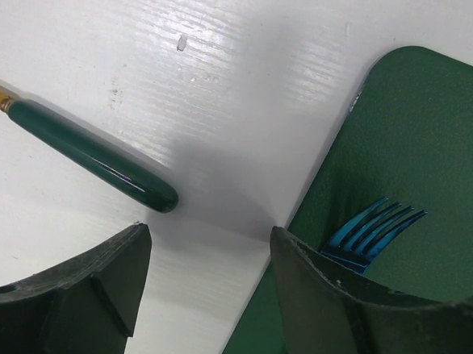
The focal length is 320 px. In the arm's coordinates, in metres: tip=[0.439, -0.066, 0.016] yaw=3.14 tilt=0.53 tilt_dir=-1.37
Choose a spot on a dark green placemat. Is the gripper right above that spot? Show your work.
Dark green placemat: pixel (402, 147)
Going straight down, the gripper lands at: (209, 226)
Offset right in the picture ≈ 0.079 m
Offset up in the picture ≈ 0.042 m
Picture right, in the arm's axes = (cos(yaw), sin(yaw)) = (cos(3.14), sin(3.14)) = (-1.000, 0.002)
Picture up, in the arm's axes = (-sin(yaw), cos(yaw)) = (-0.002, -1.000)
Move = offset right · picture right + offset up · picture up = 0.079 · (-1.000, 0.002) + 0.042 · (-0.002, -1.000) = (-0.079, -0.042) m
Target = tip + move = (0.439, -0.066) + (-0.079, -0.042) = (0.360, -0.108) m
Distance to move = √((-0.079)² + (-0.042)²) = 0.089 m
Lined up (within 0.02 m)? 0.089 ≥ 0.02, so no
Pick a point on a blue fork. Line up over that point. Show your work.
Blue fork: pixel (364, 237)
Going straight down, the gripper lands at: (209, 226)
Offset right in the picture ≈ 0.071 m
Offset up in the picture ≈ 0.000 m
Picture right, in the arm's axes = (cos(yaw), sin(yaw)) = (cos(3.14), sin(3.14)) = (-1.000, 0.002)
Picture up, in the arm's axes = (-sin(yaw), cos(yaw)) = (-0.002, -1.000)
Move = offset right · picture right + offset up · picture up = 0.071 · (-1.000, 0.002) + 0.000 · (-0.002, -1.000) = (-0.071, 0.000) m
Target = tip + move = (0.439, -0.066) + (-0.071, 0.000) = (0.368, -0.066) m
Distance to move = √((-0.071)² + 0.000²) = 0.071 m
Lined up before moving (within 0.02 m)? 0.071 ≥ 0.02, so no
